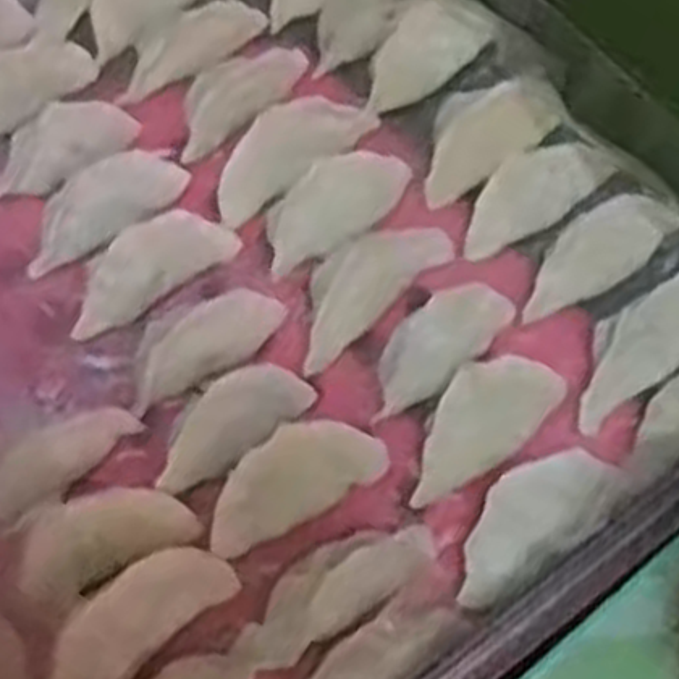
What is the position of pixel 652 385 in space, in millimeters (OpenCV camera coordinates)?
(122, 18, 495)

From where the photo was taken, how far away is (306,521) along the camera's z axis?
46.5 cm

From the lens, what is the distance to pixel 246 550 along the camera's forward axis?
45.7 cm

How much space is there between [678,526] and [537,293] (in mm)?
115

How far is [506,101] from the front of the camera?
0.53m

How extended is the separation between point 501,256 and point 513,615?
17.0 centimetres

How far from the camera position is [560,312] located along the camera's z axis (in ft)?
1.68

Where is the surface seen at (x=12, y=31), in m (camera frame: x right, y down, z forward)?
(-0.148, -0.139, 0.551)

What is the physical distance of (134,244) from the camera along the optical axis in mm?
482

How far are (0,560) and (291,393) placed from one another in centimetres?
13.1

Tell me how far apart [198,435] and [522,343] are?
0.458 ft

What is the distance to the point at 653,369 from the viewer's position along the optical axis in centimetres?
49.7

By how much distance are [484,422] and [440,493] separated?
32 millimetres

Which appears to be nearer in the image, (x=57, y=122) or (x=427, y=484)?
(x=427, y=484)

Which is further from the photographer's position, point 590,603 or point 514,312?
point 514,312

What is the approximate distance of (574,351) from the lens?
511 mm

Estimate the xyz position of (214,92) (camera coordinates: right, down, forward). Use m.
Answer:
(-0.054, -0.105, 0.526)

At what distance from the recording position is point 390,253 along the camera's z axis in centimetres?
50.0

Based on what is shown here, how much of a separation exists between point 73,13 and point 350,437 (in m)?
0.24

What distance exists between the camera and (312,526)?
46.4 cm

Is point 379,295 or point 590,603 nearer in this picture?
point 590,603
